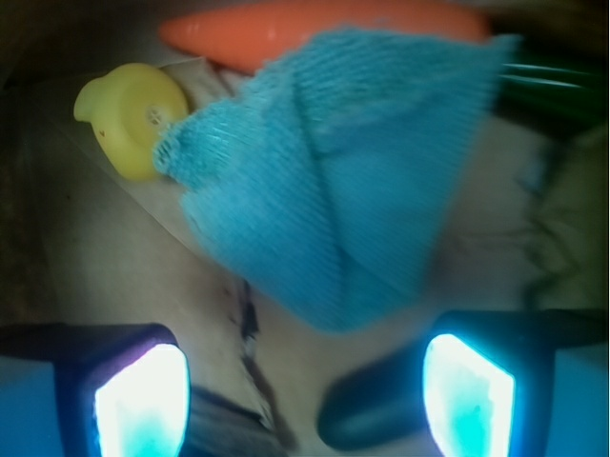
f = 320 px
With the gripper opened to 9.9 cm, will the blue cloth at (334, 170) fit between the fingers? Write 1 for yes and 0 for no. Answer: 1
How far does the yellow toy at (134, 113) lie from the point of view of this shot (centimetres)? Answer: 8.3
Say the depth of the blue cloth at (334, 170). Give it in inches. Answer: 3.5
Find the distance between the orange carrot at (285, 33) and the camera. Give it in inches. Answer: 3.2
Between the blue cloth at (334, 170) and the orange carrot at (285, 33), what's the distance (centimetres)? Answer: 3.9
